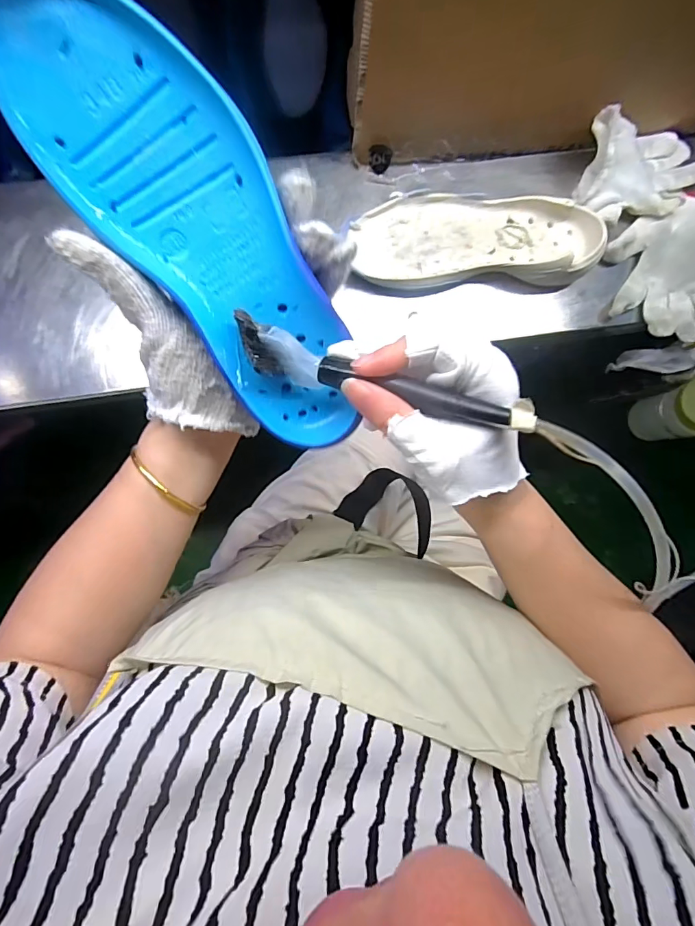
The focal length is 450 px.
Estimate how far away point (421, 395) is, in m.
0.23
